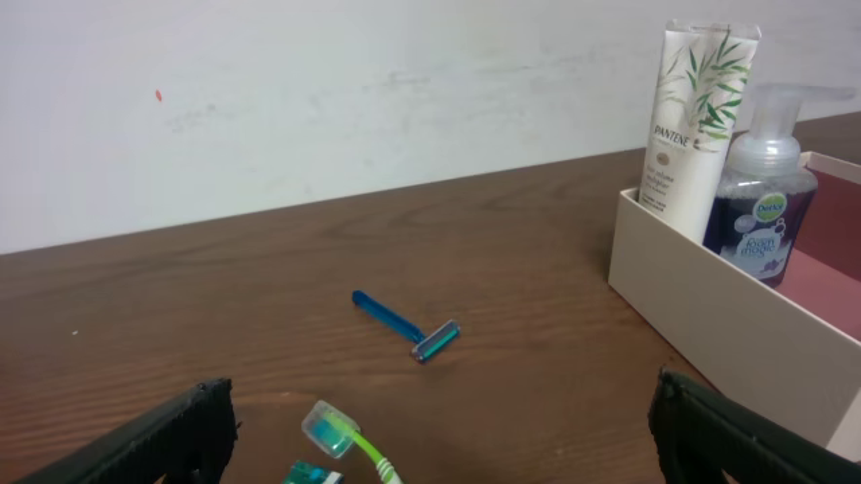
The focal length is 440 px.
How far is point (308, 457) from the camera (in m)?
0.274
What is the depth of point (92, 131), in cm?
51.1
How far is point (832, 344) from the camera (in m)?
0.201
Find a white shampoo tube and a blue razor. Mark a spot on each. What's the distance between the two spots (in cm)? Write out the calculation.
White shampoo tube: pixel (709, 49), depth ≈ 26.0 cm
Blue razor: pixel (428, 347), depth ≈ 33.4 cm
Difference across the image ≈ 26.0 cm
Depth difference = 33.4 - 26.0 = 7.4 cm
Distance = √(difference across the image² + depth difference²) = √(26.0² + 7.4²) = 27.0 cm
